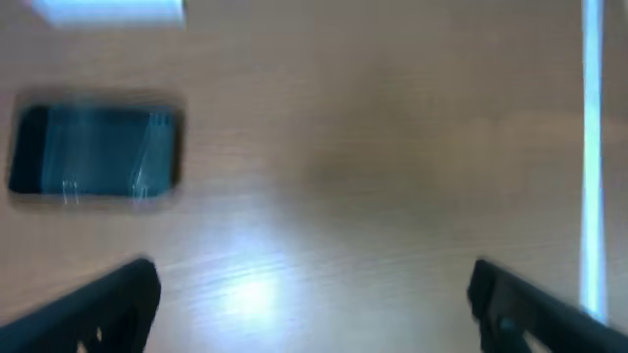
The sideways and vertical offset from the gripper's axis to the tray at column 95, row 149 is 29 cm to the left and 9 cm down.
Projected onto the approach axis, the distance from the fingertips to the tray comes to 31 cm.
